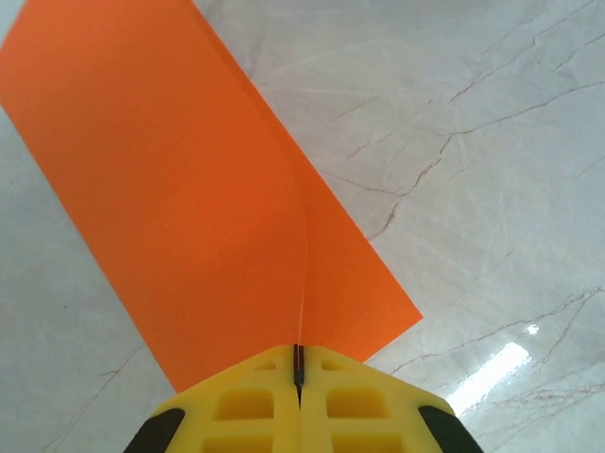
The camera is separated from the point at (498, 23) by 167 mm.
The camera is separated from the point at (163, 305) by 148 mm.
The camera is separated from the point at (203, 105) by 161 mm.
The camera is separated from the point at (514, 197) by 155 mm.
The camera is separated from the point at (502, 109) by 161 mm.
